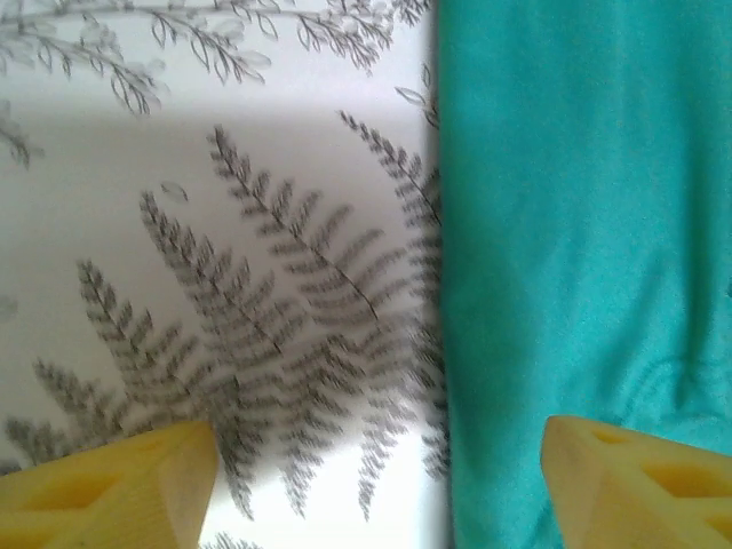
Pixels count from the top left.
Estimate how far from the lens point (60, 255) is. approximately 85 mm
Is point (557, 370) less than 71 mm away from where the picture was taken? nope
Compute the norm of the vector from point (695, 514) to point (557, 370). approximately 72 mm
